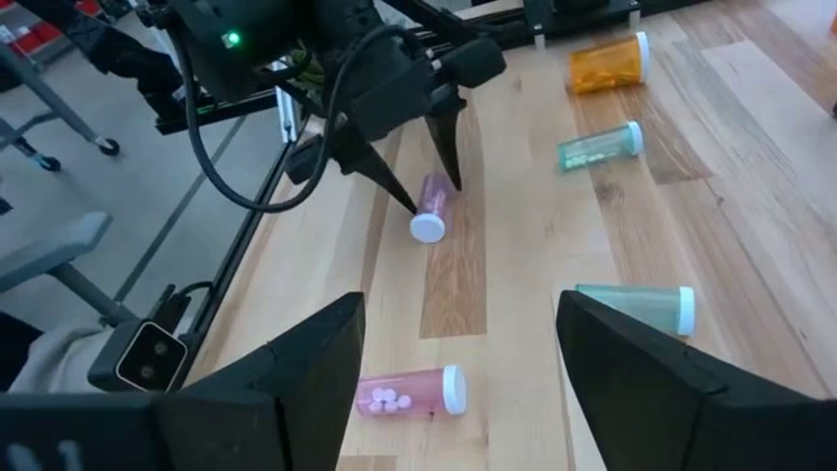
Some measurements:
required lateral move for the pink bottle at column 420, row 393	left
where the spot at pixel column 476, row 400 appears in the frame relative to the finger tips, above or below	below
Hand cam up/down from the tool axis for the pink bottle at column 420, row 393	down
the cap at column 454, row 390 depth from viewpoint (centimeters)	23.4
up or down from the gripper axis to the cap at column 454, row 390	down
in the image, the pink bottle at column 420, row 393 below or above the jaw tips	below
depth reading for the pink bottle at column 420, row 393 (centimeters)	24.4
